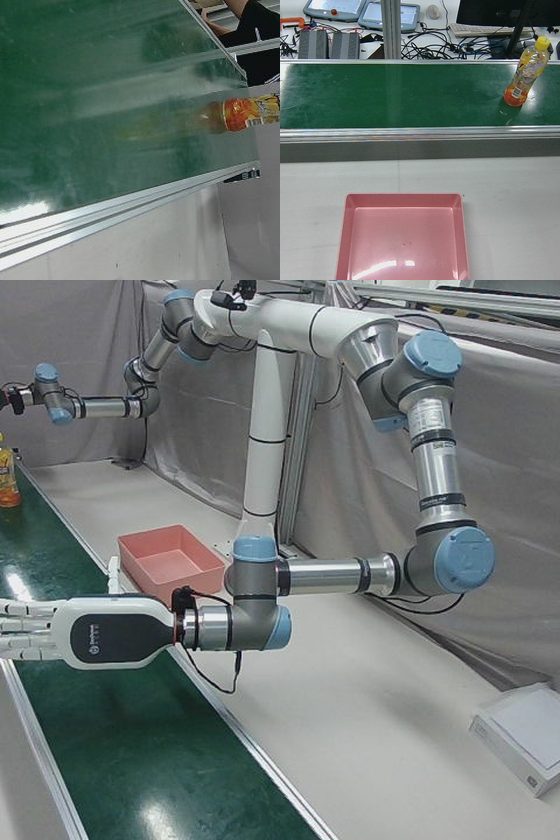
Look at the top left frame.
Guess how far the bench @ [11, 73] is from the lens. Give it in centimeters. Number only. 24.4
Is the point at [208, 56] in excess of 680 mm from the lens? Yes
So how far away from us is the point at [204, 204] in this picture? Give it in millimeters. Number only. 1513
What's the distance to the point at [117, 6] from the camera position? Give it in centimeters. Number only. 41.1
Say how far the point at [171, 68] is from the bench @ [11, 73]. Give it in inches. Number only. 13.1
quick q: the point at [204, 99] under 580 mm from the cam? No
